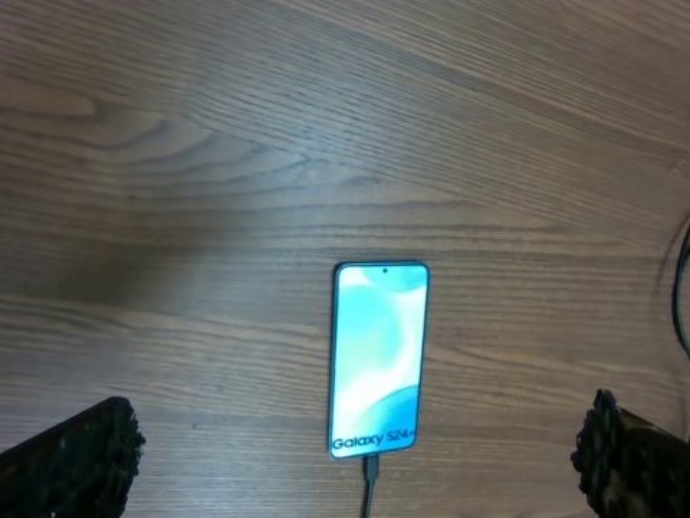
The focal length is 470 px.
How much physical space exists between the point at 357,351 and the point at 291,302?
0.064 meters

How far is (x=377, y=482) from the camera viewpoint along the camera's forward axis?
1.302 feet

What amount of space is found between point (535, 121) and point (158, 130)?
28.7cm

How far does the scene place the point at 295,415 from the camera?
1.186 ft

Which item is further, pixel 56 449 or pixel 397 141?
pixel 397 141

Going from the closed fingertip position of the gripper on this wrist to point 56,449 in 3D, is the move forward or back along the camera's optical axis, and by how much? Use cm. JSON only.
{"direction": "back", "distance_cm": 2.1}

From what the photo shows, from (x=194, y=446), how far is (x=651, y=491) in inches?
12.86

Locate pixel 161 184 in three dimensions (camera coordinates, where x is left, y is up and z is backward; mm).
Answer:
(116, 47, -303)

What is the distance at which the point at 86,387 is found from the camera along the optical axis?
0.313 meters

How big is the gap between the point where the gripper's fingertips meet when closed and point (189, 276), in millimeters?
249

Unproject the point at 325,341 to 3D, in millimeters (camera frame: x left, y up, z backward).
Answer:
(14, -63, -357)

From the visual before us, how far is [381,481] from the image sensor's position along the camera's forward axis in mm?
398

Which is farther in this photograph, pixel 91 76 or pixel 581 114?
pixel 581 114

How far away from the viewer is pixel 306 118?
0.322 meters

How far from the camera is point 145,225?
0.305 meters

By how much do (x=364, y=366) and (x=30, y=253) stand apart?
0.234 m

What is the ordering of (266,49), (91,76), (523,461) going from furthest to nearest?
(523,461), (266,49), (91,76)

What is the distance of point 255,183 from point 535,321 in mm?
275

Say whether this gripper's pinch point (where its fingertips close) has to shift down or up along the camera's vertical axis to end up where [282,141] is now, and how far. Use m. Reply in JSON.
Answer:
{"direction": "up", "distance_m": 0.114}

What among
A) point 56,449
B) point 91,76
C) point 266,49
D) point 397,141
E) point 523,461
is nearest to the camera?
point 56,449

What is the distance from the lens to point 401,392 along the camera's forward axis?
1.236 ft

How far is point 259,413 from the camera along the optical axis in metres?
0.352

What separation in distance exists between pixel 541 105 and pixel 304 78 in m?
0.199

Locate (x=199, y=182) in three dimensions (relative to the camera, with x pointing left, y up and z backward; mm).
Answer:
(95, 50, -309)

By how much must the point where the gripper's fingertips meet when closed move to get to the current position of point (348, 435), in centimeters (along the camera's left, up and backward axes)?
(0.1, -10.6, -27.5)

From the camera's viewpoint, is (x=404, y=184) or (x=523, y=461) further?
(x=523, y=461)

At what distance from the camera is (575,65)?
0.379 metres
